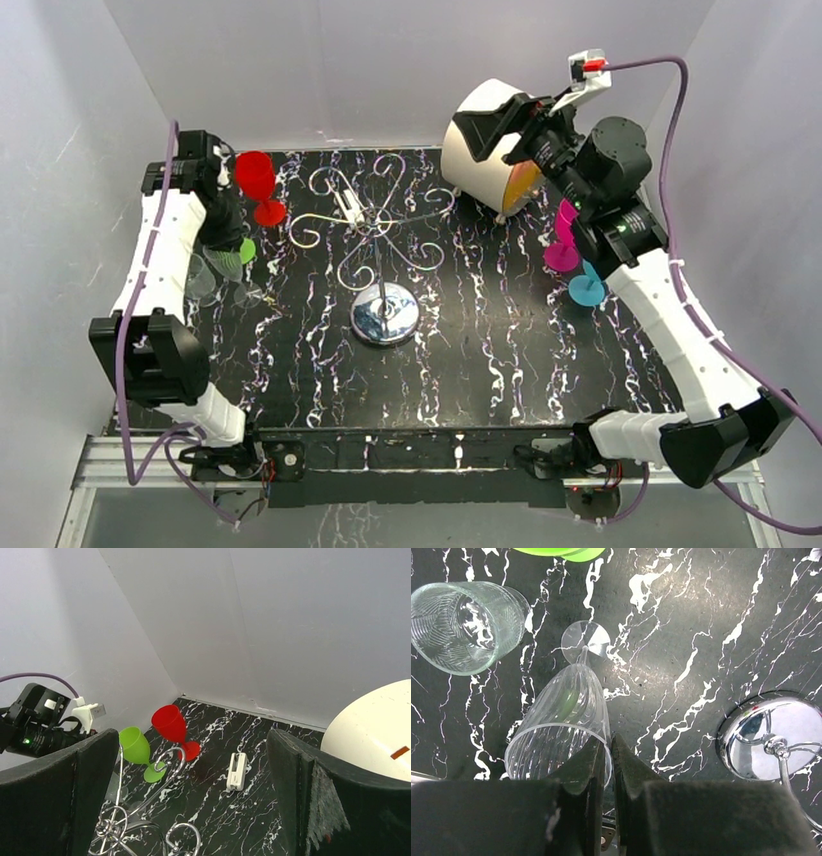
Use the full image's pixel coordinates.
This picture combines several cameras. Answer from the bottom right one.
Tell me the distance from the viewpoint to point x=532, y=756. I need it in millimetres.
~147 mm
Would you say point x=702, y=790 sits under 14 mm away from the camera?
No
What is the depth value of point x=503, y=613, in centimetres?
~20.1 cm
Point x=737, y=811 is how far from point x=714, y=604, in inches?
~11.8 in
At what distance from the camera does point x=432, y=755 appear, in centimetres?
~37.5 cm
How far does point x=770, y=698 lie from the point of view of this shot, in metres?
~0.327 m
